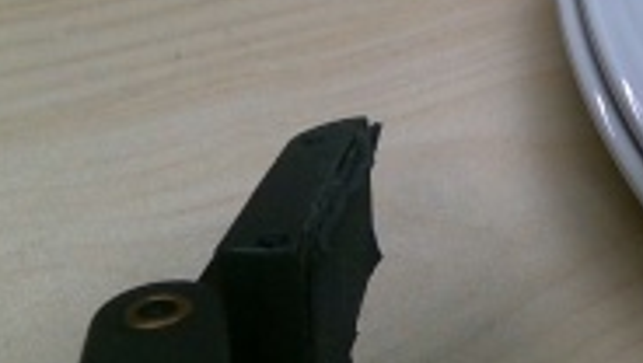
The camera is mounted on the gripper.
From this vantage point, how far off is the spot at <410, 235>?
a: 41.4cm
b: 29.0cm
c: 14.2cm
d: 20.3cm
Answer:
c: 14.2cm
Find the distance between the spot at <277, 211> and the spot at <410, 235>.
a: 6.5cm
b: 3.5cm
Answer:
a: 6.5cm
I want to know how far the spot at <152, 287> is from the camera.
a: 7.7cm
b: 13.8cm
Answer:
a: 7.7cm
